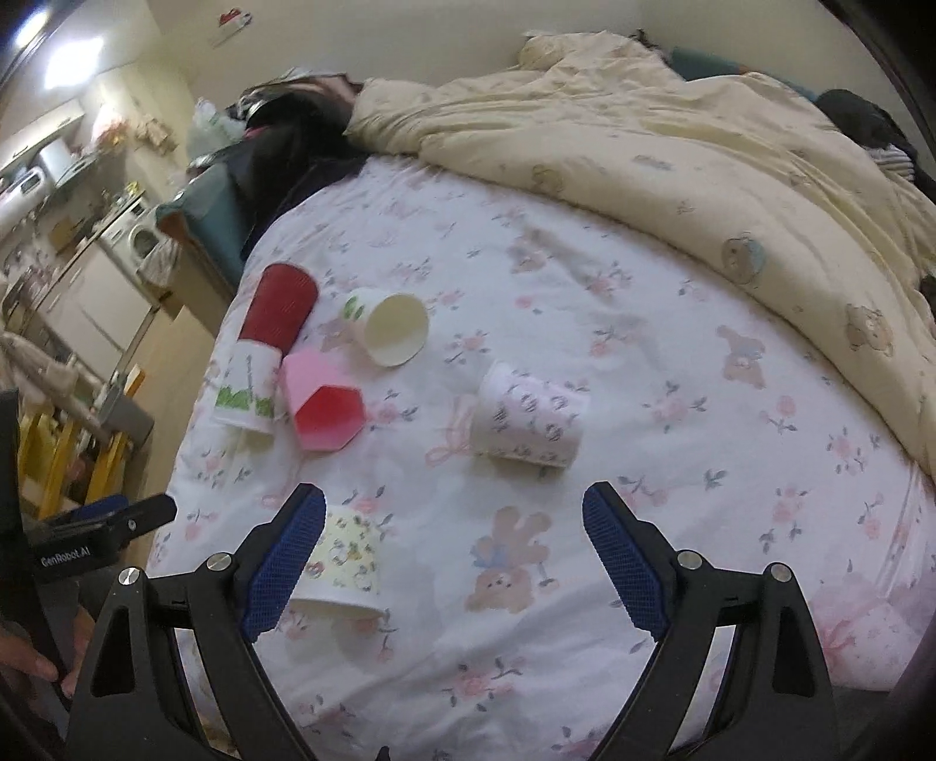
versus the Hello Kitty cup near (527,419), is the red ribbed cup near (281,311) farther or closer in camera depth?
farther

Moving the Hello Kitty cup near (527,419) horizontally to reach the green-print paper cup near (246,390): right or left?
left

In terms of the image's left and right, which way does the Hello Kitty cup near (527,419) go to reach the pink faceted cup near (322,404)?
left

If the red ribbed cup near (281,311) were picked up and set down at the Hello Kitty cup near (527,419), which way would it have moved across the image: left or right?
right

